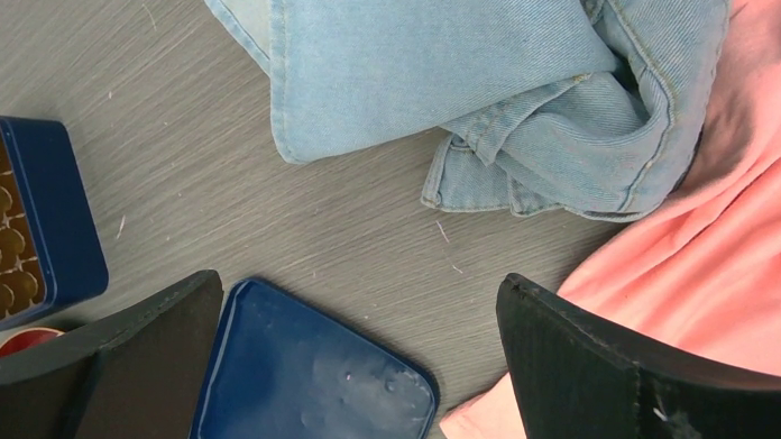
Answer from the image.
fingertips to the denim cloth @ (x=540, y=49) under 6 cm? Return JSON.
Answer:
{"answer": false}
